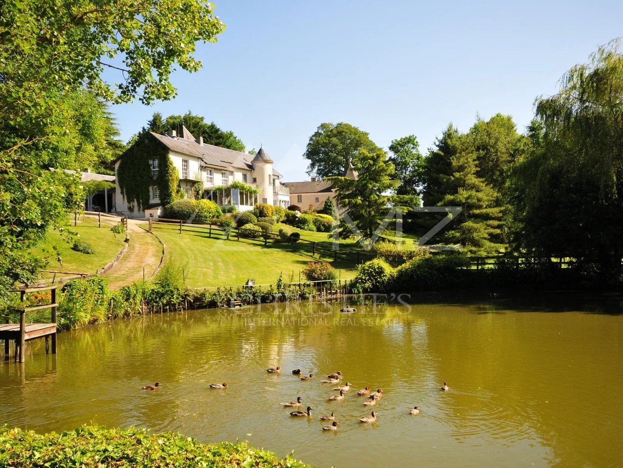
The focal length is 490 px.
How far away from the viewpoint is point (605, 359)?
48.6 feet

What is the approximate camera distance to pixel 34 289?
15.5 metres

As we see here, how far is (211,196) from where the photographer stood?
186ft

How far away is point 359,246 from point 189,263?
55.7 feet

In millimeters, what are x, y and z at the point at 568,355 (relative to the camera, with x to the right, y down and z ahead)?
(8153, 3847, 15480)

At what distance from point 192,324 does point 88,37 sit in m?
13.2

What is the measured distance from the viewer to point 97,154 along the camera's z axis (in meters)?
57.1

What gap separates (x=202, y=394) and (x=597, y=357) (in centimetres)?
1194

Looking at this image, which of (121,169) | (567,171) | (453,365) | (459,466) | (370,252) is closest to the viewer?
(459,466)

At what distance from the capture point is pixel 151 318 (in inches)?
925

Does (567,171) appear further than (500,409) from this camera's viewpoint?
Yes

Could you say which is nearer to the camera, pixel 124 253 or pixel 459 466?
pixel 459 466

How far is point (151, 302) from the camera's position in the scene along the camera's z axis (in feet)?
80.3

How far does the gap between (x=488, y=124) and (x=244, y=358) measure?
151 feet

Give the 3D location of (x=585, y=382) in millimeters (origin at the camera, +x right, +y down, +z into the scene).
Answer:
(7105, 3844, 12659)

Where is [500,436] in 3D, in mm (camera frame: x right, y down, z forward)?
(3664, 3928, 9515)

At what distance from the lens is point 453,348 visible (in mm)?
17083

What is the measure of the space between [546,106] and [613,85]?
3.52 metres

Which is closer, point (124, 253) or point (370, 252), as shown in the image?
point (124, 253)

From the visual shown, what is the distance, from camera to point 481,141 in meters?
51.5

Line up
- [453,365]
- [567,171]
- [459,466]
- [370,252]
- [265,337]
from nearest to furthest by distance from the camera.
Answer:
[459,466] → [453,365] → [265,337] → [567,171] → [370,252]

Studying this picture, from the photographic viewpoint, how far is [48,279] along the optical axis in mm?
22848

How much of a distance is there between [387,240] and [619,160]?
19.2m
